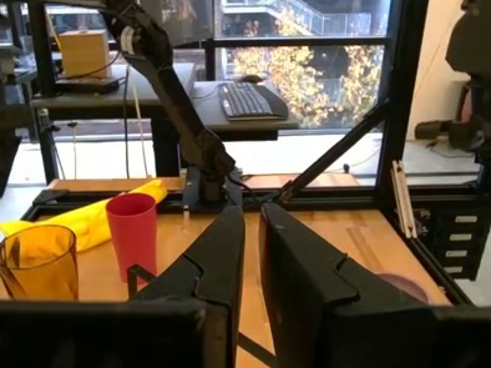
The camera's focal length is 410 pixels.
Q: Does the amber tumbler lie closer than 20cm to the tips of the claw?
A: No
